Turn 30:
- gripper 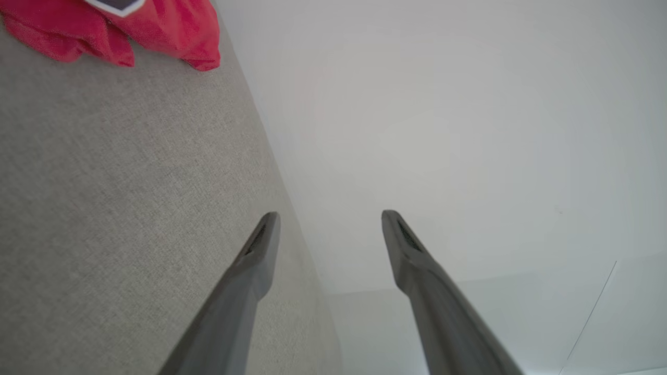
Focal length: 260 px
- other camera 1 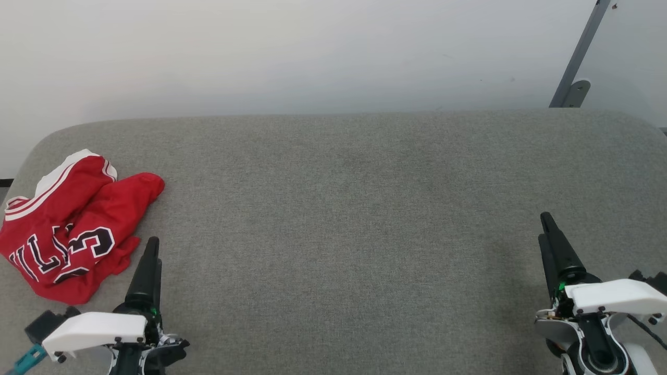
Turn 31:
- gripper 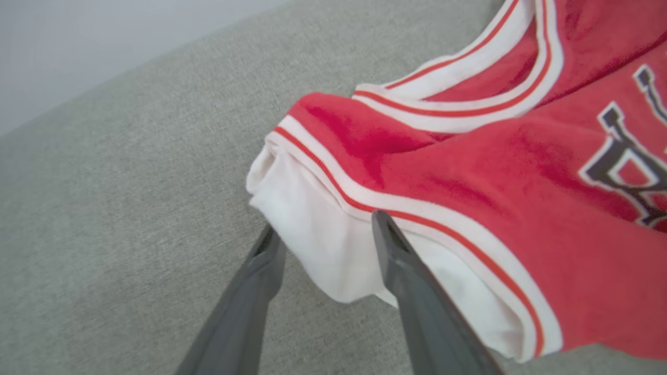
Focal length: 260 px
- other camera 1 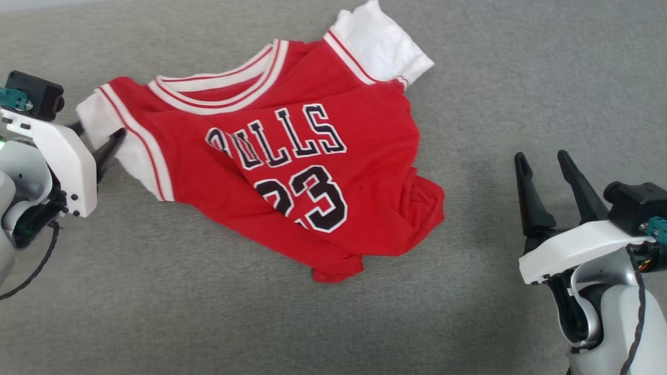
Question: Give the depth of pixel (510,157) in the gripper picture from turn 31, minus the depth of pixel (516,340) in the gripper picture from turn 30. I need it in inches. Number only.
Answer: -30.0

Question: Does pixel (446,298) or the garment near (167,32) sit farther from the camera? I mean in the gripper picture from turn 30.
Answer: garment near (167,32)

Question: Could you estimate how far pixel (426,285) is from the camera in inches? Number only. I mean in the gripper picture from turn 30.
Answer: 2.7

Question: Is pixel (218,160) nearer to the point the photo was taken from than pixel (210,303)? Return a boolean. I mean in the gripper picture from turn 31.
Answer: False

